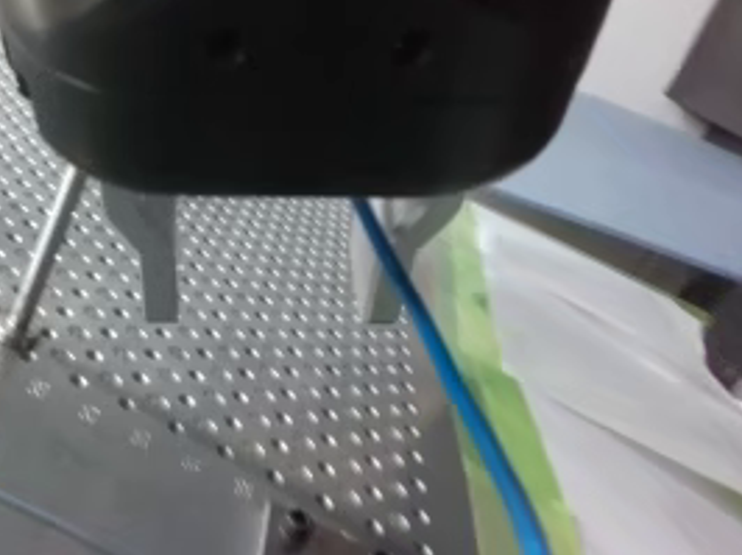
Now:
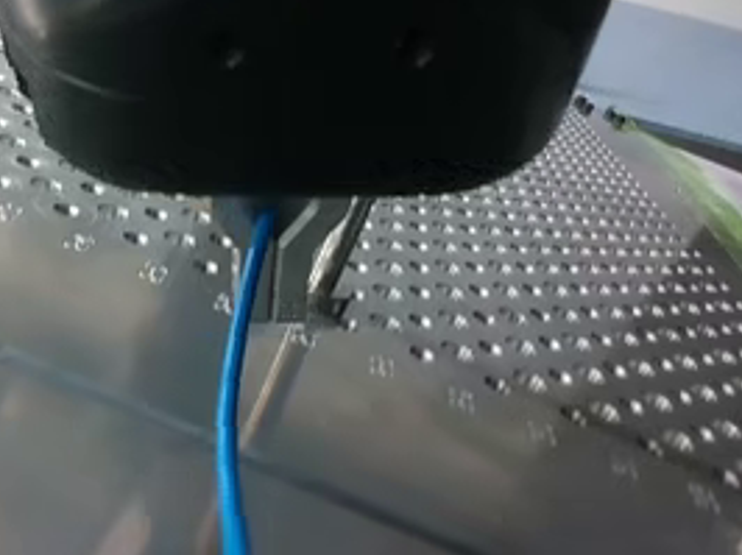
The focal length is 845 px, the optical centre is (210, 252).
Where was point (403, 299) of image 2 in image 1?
[91, 338]
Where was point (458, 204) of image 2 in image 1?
[195, 259]
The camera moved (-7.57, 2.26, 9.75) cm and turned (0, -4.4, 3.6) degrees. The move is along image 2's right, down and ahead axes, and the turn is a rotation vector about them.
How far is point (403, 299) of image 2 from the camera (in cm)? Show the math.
Same point in image 1: (91, 338)
Lens distortion: small
Without the rotation = (91, 338) rotated by (0, 4.4, -3.6) degrees = (162, 343)
Shift in x = 162 - 403 = -241 px
Pixels from centre = 162 - 210 = -48 px
Depth = (focal length · move right - pixels from centre · move ahead) / shift = (845 · (-7.57) - (-48) · 9.75) / (-241) = (-6396.65 - (-468)) / (-241) = -5928.65 / (-241) = 24.6 cm
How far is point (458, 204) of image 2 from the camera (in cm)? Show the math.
Same point in image 1: (195, 259)
Lens distortion: small
Without the rotation = (195, 259) rotated by (0, 4.4, -3.6) degrees = (260, 258)
Shift in x = 260 - 458 = -198 px
Pixels from centre = 260 - 210 = 50 px
Depth = (focal length · move right - pixels from centre · move ahead) / shift = (845 · (-7.57) - 50 · 9.75) / (-198) = (-6396.65 - 487.5) / (-198) = -6884.15 / (-198) = 34.8 cm
